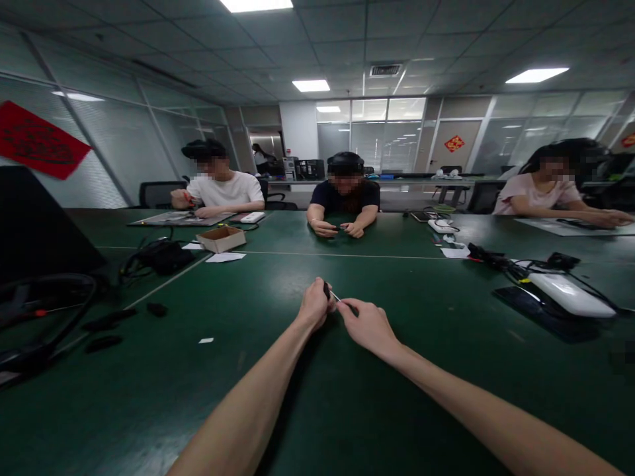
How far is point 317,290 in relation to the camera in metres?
0.407

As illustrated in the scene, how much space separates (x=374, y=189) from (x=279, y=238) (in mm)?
674

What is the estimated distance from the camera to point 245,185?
4.676ft

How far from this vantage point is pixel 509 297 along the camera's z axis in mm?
434

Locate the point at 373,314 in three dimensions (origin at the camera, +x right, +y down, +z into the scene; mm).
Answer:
(91, 165, 324)

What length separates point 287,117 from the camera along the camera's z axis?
16.546 ft

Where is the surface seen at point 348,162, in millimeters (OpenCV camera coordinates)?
(147, -470, 963)

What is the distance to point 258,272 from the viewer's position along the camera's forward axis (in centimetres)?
63.8

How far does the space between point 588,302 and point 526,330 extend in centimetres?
18.5

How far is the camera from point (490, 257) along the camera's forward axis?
58.3 cm

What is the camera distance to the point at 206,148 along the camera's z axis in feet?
3.915

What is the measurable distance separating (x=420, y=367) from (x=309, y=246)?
59.9cm

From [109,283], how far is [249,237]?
1.435 ft

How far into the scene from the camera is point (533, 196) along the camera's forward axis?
3.786 feet

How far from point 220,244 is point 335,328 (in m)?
0.548

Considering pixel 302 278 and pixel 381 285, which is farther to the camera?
pixel 302 278

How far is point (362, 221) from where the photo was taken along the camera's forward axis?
0.901 metres

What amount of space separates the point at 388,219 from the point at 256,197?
2.916 feet

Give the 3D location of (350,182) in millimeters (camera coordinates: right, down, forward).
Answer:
(166, -365, 1015)
